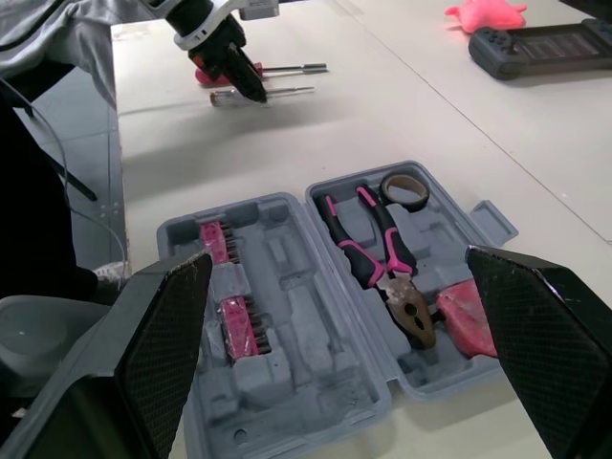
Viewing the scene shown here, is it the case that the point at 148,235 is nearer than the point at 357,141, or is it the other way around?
the point at 148,235

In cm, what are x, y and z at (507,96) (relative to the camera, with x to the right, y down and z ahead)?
(25.9, -17.4, 47.8)

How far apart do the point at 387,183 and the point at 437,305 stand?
129 millimetres

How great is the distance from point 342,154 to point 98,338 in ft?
1.175

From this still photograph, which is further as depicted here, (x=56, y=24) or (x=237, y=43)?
(x=56, y=24)

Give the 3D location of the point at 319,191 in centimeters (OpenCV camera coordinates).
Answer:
(1.2, -3.6, 34.4)

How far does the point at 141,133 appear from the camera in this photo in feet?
1.410

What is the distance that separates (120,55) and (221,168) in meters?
0.325

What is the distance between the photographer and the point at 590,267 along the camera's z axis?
30.4 centimetres

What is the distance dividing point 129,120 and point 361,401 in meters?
0.406

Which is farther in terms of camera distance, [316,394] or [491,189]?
[491,189]

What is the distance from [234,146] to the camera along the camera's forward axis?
1.339ft

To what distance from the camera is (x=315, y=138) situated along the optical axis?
1.364 ft

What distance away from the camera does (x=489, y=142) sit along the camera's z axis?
16.30 inches

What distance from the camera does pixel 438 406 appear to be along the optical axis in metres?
0.232

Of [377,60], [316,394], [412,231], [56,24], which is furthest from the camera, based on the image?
[56,24]

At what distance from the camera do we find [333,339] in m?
0.257

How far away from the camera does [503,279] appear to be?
0.276 feet

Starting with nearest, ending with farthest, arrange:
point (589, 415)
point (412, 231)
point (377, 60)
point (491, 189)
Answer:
point (589, 415), point (412, 231), point (491, 189), point (377, 60)

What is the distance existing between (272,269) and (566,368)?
0.243 metres

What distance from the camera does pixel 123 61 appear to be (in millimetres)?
545

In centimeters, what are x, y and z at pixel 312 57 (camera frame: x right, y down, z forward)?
(0.8, -25.0, 53.8)

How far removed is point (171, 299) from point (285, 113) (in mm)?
403
